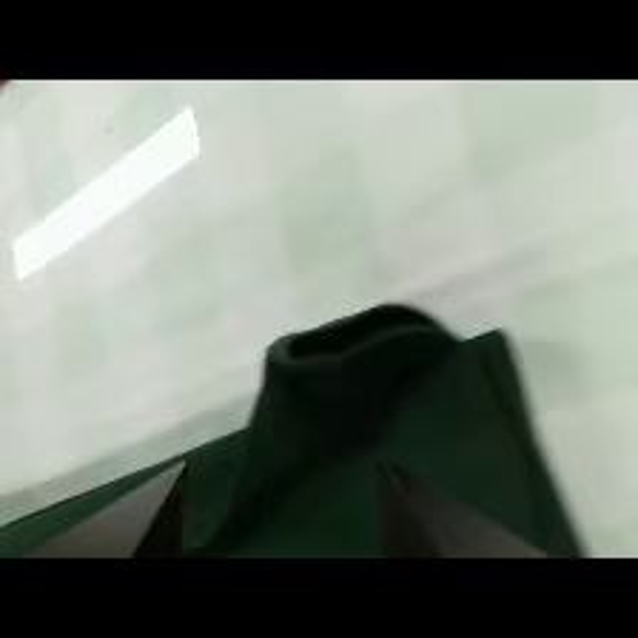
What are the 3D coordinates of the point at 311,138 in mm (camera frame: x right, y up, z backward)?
(14, 85, -257)

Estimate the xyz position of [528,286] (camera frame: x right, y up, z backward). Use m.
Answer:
(0.082, 0.022, -0.212)

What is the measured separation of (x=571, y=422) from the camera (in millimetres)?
206

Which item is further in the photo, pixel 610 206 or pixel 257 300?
pixel 257 300

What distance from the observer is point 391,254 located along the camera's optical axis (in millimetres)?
240

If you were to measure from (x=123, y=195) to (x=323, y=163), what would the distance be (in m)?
0.113

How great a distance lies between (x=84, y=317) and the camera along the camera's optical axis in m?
0.340

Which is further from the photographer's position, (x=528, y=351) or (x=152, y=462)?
(x=152, y=462)

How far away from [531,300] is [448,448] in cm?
5.6

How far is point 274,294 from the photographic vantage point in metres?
0.271

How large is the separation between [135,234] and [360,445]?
0.156 meters

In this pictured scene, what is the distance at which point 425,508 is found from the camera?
0.159 metres

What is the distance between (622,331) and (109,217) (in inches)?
9.27

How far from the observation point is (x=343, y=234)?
0.251 metres

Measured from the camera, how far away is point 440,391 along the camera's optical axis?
8.86 inches

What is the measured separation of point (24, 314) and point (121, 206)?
9.7 centimetres

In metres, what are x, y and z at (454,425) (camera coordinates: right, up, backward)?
(0.060, -0.024, -0.222)

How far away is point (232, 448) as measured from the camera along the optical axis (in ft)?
0.911

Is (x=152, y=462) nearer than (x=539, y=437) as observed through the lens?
No

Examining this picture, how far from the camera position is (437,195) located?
8.99 inches
